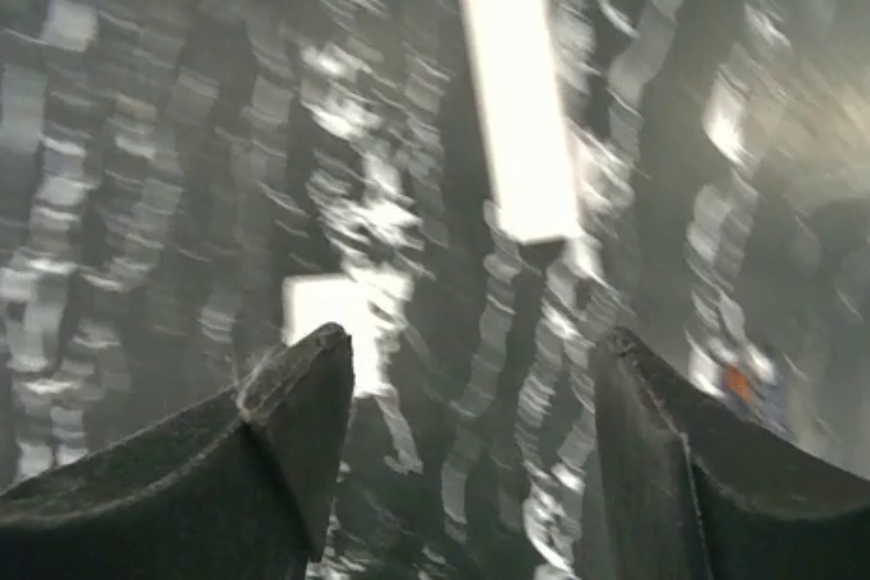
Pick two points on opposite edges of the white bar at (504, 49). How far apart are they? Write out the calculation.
Real size ~ 3.4 cm
Endpoints: (472, 55), (553, 41)
Apparent size = sqrt((553 - 472)**2 + (55 - 41)**2) = 82 px
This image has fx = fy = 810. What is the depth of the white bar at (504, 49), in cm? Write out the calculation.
Distance = focal length * real size / apparent size = 810 * 3.4 / 82 = 33.6 cm
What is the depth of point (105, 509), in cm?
6.3
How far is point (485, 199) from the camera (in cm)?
36.6
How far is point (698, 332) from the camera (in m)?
0.333
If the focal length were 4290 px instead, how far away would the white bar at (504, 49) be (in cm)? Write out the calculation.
Distance = focal length * real size / apparent size = 4290 * 3.4 / 82 = 177.9 cm
